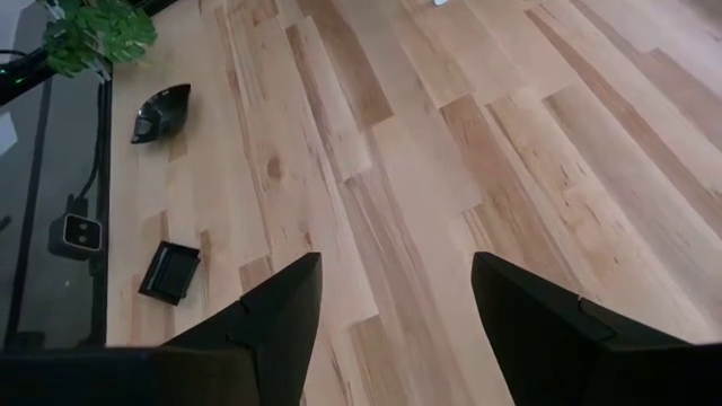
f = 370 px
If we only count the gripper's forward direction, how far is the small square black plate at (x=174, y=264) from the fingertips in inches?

10.2 inches

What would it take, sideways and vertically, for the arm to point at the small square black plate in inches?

left: 9.0 inches, then down: 6.0 inches

